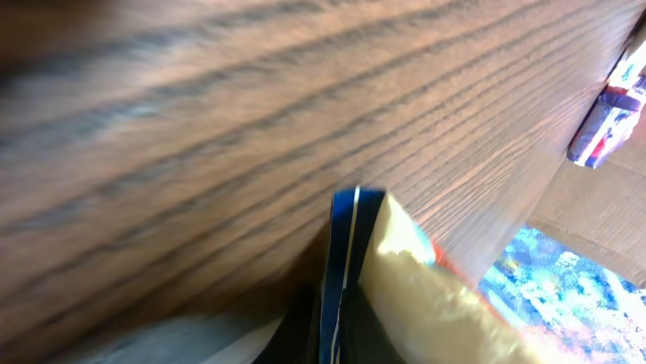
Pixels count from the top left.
Input: Is the camera more than 0.03 m away from the spot at (446, 15)? Return a boolean.
Output: True
Input: The spot at (541, 90) — depth? [meters] Leave out the unit.
Output: 0.191
Input: Judging from the image, how far is the spot at (616, 321) from the spot at (237, 251)? [meters] Leave out the unit.
Output: 1.063
Input: Which of the spot at (616, 321) and the spot at (237, 251) is at the front, depth-wise?
Output: spot at (237, 251)
Input: I'd like the distance from the camera to the spot at (407, 346). [meters] Leave out the unit.
Output: 0.077
Input: What's the camera depth reading for the spot at (142, 162)? [meters] Leave out the unit.
Output: 0.040
Input: Can you measure the spot at (407, 346) to the spot at (541, 90)? [meters] Leave out the unit.
Output: 0.182
